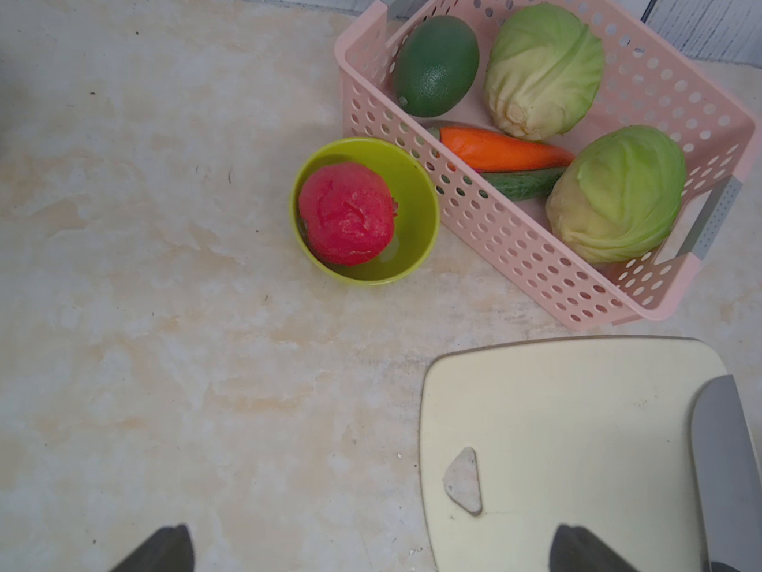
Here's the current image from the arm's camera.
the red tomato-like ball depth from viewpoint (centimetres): 26.1
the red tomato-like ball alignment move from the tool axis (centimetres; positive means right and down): (-0.9, -3.4)
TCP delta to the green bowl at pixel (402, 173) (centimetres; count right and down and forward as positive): (+3.4, -4.4, +25.1)
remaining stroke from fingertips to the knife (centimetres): 17.3
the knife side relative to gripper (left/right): right
